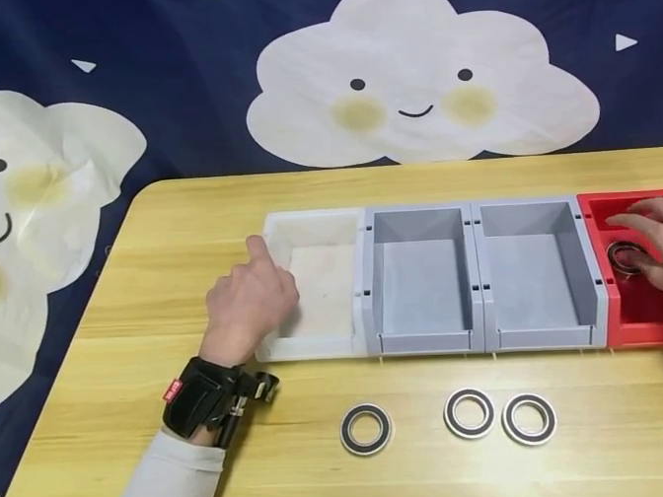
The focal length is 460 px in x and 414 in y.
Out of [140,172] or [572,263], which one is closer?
[572,263]

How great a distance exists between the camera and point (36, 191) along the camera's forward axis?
619mm

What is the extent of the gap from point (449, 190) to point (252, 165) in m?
0.298

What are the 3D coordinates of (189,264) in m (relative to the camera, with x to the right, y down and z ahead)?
(-0.182, 0.021, 0.647)

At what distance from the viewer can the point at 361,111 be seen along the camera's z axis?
59.8 centimetres

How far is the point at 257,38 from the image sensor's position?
51.4 cm

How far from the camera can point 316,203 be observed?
2.059 ft

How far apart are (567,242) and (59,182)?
2.114ft

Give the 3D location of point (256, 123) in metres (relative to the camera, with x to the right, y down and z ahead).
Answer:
(-0.100, -0.187, 0.630)

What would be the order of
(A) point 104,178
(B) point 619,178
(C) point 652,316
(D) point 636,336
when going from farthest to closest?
(A) point 104,178 > (B) point 619,178 > (C) point 652,316 > (D) point 636,336

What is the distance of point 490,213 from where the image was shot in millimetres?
537

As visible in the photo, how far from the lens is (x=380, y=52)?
0.520m

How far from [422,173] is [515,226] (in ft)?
0.544

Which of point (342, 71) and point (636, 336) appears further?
point (342, 71)

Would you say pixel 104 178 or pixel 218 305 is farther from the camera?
pixel 104 178

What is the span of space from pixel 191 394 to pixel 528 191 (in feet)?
1.509

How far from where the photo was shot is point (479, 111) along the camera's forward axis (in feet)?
1.898

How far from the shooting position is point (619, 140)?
594 millimetres

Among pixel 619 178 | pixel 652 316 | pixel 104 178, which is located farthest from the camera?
pixel 104 178

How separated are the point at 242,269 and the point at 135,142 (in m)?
0.355

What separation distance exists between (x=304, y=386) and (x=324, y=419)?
0.044 metres

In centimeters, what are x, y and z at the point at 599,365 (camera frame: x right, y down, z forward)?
(27.9, 13.8, 46.2)

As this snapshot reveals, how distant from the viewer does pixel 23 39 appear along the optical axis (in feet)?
1.795
